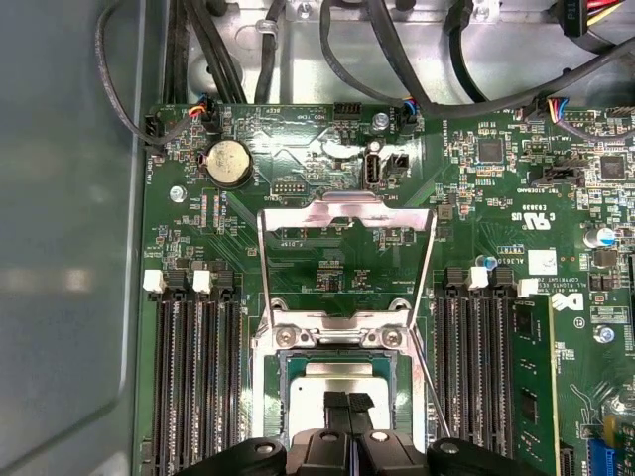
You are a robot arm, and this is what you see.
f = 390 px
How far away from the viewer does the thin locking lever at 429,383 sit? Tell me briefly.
In this image, the depth of the thin locking lever at 429,383 is roughly 17.3 cm.
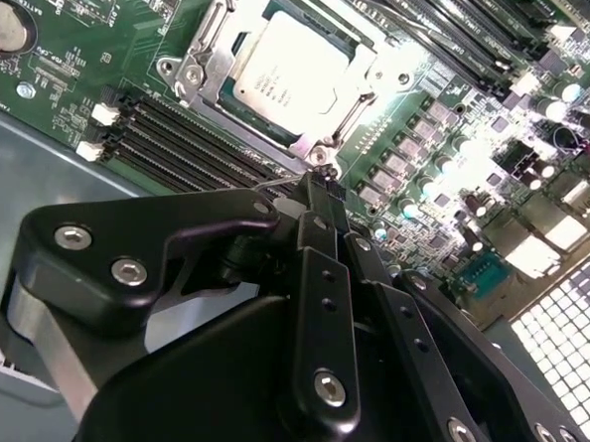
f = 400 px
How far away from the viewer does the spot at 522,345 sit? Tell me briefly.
In this image, the depth of the spot at 522,345 is roughly 19.5 cm.
